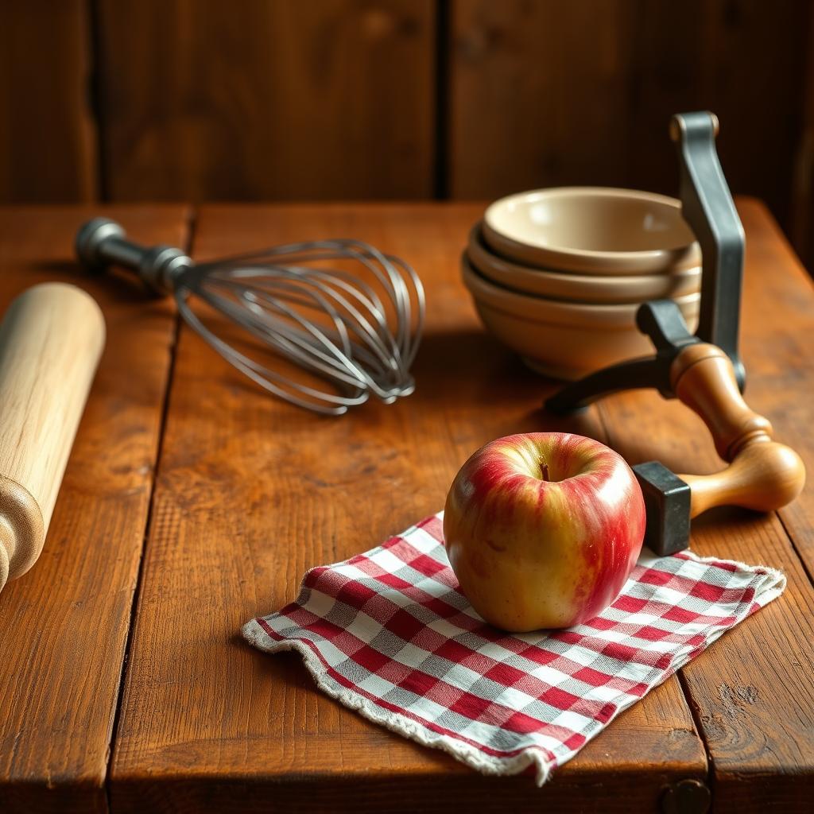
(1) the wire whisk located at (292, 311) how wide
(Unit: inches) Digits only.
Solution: 3.6
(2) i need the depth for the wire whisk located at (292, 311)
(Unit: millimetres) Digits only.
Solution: 1018
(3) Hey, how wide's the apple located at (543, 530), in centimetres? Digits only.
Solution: 8.4
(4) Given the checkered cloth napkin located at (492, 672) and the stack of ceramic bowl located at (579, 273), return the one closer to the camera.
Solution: checkered cloth napkin
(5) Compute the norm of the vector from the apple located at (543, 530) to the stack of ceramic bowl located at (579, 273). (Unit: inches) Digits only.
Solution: 9.8
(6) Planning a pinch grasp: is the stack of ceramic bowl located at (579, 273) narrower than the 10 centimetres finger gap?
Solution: no
